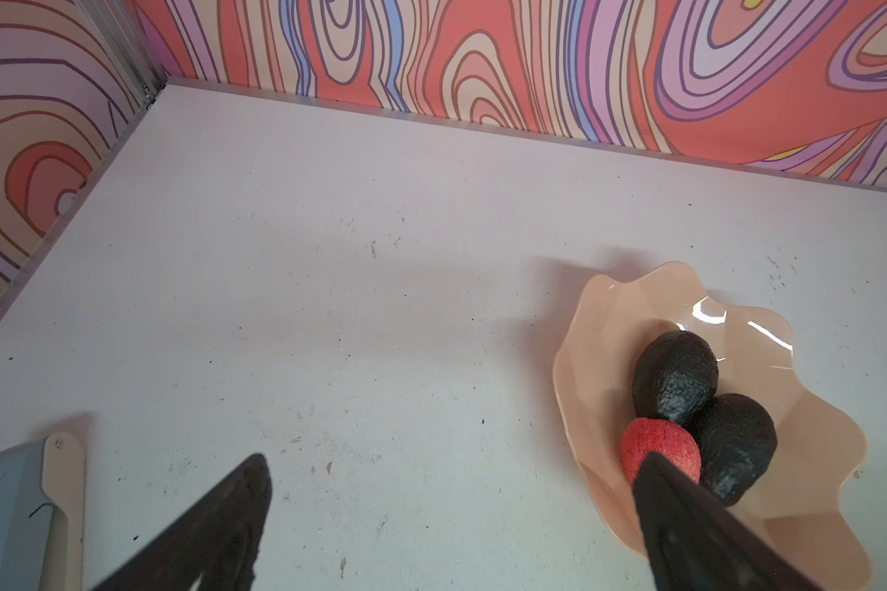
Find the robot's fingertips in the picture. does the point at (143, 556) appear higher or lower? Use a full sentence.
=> The point at (143, 556) is lower in the picture.
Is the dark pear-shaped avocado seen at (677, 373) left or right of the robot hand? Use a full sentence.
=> The lateral correction needed for the dark pear-shaped avocado seen at (677, 373) is to the right.
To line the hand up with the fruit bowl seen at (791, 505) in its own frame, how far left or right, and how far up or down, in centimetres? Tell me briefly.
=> Shift 27.5 cm to the right and 20.1 cm down.
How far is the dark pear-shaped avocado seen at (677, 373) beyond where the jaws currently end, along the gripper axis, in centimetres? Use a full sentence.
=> Only counting the approach direction, the dark pear-shaped avocado seen at (677, 373) is forward of the fingertip plane by 17.6 cm.
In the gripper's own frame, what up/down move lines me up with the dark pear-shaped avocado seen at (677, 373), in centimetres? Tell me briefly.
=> It's 12.5 cm down in the gripper's frame.
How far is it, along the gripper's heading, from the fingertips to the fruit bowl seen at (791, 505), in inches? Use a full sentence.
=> Projected onto the approach axis, the distance from the fingertips to the fruit bowl seen at (791, 505) comes to 4.6 in.
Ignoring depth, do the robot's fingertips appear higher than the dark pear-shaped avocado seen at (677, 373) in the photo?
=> No.
